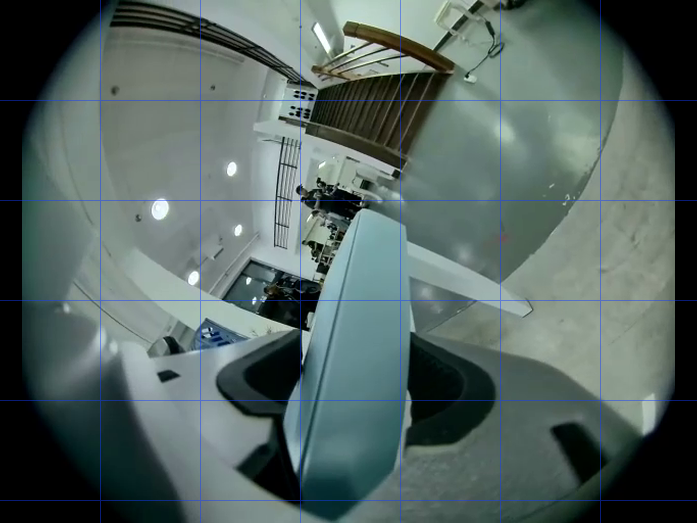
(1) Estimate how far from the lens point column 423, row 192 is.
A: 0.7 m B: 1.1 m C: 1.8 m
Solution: B
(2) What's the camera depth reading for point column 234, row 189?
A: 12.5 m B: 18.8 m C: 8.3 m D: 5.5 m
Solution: D
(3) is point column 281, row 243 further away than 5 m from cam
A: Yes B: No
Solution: A
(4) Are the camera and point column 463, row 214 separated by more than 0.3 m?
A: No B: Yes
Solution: B
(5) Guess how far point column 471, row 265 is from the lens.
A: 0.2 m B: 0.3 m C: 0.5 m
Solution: C
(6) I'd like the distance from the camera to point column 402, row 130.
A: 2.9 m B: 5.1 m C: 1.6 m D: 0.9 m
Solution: C
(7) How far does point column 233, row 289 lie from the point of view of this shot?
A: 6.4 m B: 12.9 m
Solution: A
